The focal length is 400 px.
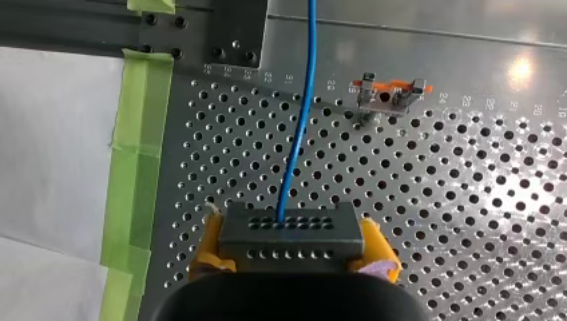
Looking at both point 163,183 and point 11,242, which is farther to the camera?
point 11,242

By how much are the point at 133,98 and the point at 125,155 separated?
0.057 meters

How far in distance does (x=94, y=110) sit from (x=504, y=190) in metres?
0.396

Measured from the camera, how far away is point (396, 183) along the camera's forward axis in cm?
36.9

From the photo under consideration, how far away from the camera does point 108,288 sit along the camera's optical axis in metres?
0.410

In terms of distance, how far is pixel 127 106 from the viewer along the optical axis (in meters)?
0.400

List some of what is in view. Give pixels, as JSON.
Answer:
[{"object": "black connector", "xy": [290, 232]}, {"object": "forked clip", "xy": [391, 94]}, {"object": "blue cable", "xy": [304, 114]}]

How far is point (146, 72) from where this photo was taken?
39.6cm

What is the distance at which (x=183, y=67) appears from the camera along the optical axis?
15.39 inches

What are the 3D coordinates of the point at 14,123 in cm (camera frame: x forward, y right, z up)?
(41.8, -28.1, 5.0)

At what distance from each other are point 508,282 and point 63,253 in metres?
0.431

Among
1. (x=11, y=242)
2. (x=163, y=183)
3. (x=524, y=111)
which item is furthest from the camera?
(x=11, y=242)

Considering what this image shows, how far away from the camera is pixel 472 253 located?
363mm

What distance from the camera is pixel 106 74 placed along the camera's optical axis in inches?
15.83

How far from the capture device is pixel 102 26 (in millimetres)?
406

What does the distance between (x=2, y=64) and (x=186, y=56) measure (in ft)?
0.655

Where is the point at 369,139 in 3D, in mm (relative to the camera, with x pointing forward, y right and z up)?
(375, 79, 30)
